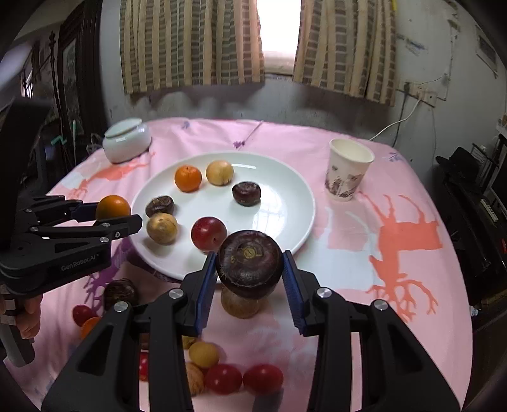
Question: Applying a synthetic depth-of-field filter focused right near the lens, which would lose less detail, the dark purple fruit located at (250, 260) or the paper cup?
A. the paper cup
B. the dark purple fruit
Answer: B.

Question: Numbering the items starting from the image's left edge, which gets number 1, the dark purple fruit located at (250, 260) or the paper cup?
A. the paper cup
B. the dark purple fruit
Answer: B.

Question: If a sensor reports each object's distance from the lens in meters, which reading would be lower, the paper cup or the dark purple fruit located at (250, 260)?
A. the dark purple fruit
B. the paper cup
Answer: A.

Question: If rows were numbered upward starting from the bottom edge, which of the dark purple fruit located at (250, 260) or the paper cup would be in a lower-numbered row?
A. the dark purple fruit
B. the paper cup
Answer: A.

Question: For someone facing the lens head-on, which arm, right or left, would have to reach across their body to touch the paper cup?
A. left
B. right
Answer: B.

